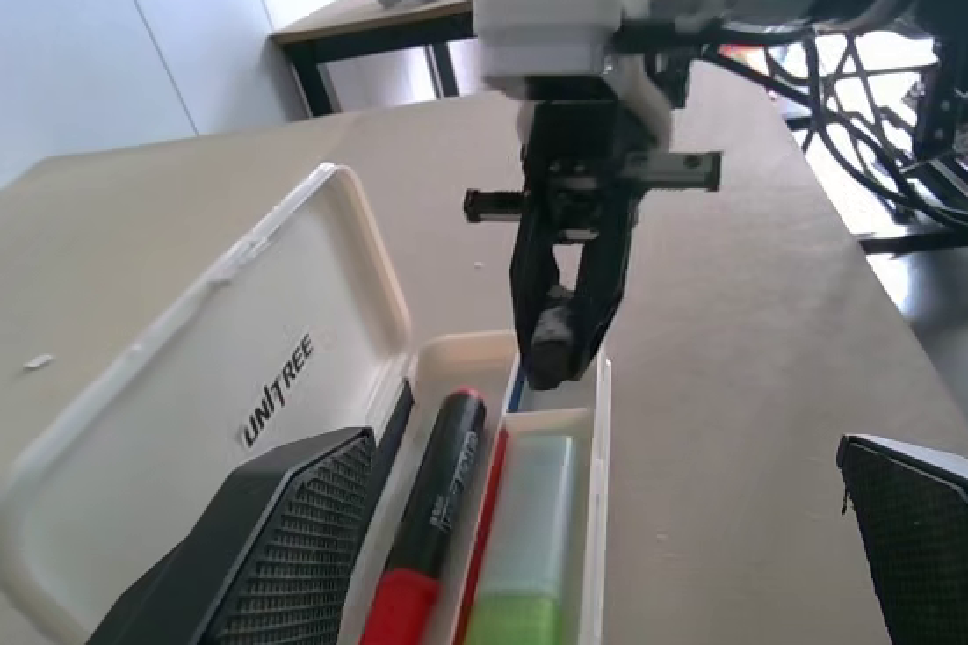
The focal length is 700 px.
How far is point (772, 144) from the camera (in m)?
0.492
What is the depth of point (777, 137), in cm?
50.0
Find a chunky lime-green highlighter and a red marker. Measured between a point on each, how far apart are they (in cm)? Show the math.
Chunky lime-green highlighter: pixel (520, 580), depth ≈ 20.7 cm
Red marker: pixel (420, 535), depth ≈ 22.4 cm
Gap in the image plane ≈ 3.5 cm
Depth gap = 22.4 - 20.7 = 1.7 cm
Distance = √(gap in the image plane² + depth gap²) = √(3.5² + 1.7²) = 3.9 cm
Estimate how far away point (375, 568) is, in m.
0.235
